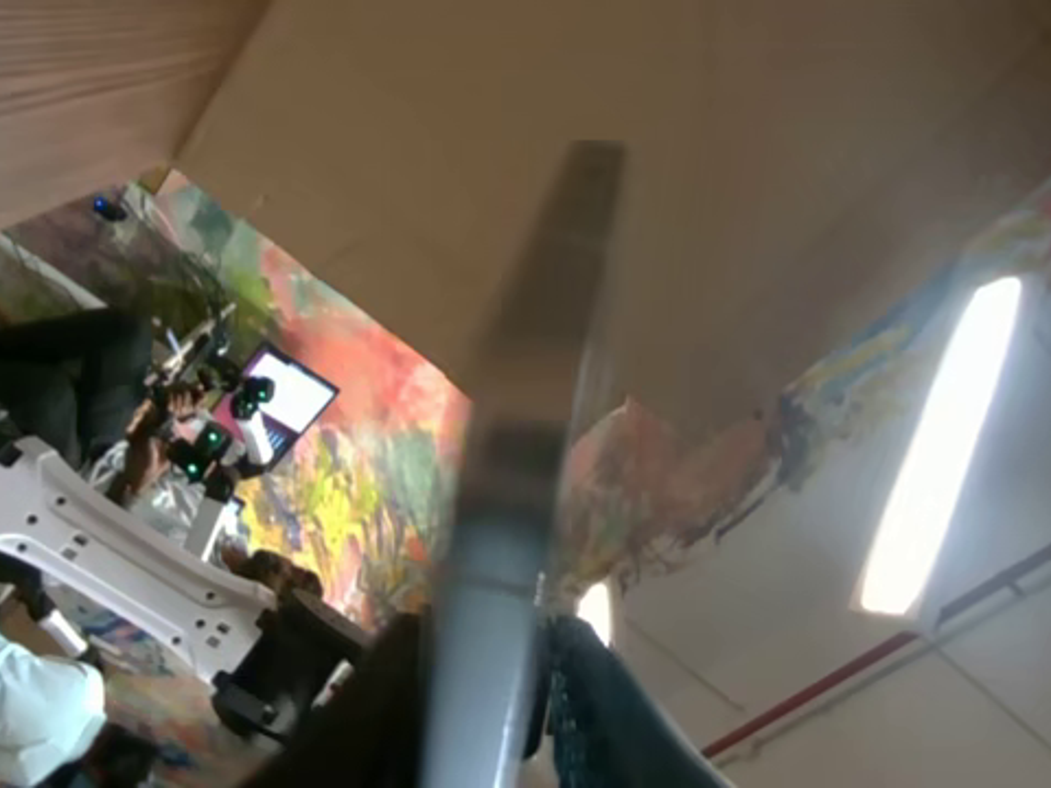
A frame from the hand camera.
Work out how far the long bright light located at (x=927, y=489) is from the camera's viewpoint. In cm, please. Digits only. 211.4
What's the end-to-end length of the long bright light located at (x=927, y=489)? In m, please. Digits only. 1.079
